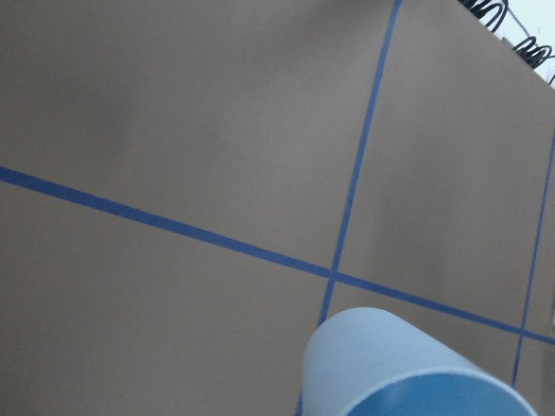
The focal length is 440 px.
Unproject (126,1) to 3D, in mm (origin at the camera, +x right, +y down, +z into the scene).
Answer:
(-126, -172, 366)

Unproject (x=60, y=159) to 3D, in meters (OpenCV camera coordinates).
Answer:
(-0.167, -0.037, 0.338)

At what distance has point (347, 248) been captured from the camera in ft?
1.602

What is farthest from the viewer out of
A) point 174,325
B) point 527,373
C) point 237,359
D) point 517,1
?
point 517,1

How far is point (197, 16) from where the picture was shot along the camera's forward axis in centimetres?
39.9

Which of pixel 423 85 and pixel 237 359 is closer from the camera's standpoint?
pixel 237 359

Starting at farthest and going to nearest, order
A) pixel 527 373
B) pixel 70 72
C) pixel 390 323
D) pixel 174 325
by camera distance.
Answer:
pixel 527 373
pixel 174 325
pixel 70 72
pixel 390 323

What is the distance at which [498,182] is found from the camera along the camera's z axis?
2.118 ft

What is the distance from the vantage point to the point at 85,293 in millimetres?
345

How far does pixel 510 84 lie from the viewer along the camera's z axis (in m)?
0.665

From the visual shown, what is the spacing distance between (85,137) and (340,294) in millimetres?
299

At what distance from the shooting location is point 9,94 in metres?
0.321

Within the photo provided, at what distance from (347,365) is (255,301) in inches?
10.26

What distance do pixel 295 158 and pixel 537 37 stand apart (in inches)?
29.54

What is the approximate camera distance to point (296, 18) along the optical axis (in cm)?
45.7

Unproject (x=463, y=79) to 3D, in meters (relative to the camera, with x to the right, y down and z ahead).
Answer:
(0.255, -0.176, 0.604)

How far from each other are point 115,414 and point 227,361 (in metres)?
0.103

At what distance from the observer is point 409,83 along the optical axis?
0.547m

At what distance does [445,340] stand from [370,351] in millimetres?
456

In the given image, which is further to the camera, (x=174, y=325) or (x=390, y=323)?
(x=174, y=325)

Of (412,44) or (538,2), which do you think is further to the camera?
(538,2)

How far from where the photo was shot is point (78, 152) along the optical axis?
0.345 metres

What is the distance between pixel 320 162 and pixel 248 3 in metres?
0.173
